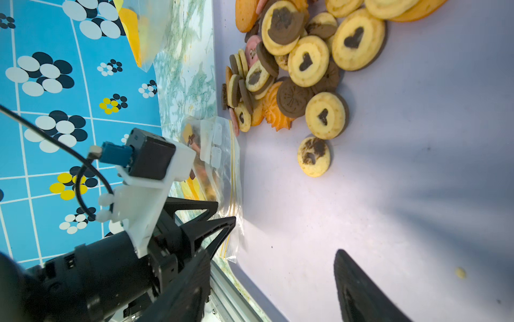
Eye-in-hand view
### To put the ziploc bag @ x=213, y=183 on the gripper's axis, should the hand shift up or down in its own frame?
Down.

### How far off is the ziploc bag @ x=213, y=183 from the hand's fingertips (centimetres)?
22.2 cm.

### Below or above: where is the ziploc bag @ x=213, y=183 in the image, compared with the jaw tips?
Above.

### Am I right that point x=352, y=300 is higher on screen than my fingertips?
No.

